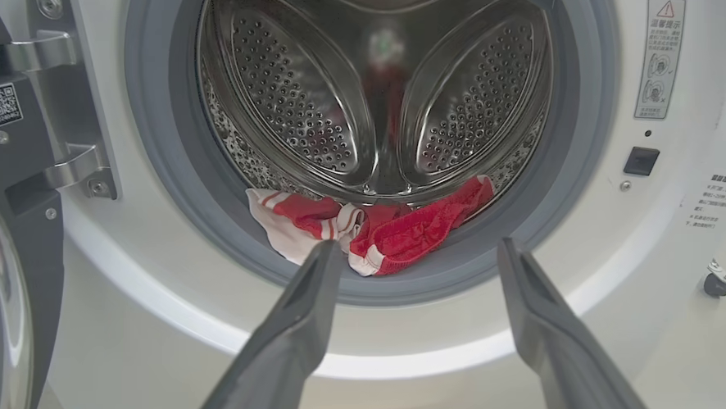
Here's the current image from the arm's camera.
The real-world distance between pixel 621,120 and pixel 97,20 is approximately 35.0 cm.
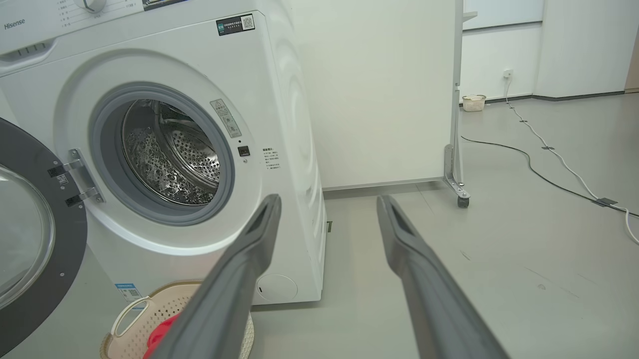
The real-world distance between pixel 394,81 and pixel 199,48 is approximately 81.0 cm.
